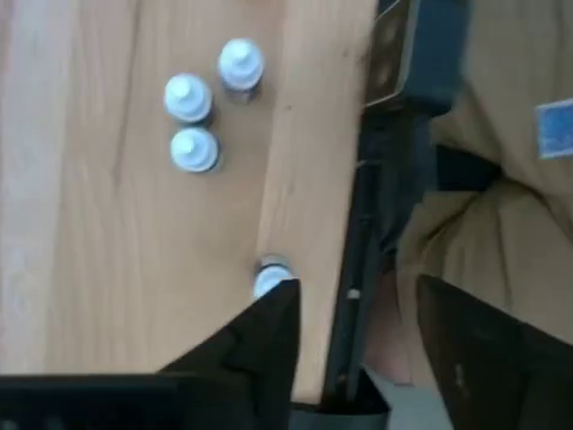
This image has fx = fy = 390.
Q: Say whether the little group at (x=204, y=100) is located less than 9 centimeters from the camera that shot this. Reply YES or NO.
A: NO
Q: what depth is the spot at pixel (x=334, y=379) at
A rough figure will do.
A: approximately 21 centimeters
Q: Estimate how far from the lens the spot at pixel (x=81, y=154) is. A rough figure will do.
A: approximately 19 centimeters
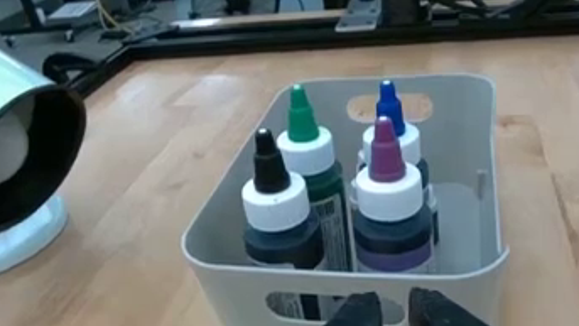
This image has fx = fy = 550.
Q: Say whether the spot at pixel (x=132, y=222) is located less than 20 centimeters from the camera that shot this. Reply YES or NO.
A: NO
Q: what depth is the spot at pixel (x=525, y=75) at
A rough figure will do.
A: approximately 55 centimeters
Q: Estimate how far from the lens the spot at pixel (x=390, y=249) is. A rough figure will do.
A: approximately 23 centimeters
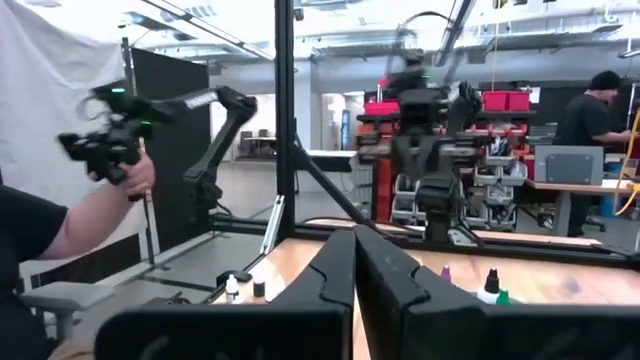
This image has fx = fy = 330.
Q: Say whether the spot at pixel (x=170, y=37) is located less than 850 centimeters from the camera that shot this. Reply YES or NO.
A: YES
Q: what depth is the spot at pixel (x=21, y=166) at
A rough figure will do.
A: approximately 168 centimeters
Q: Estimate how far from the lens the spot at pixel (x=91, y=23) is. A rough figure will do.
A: approximately 200 centimeters
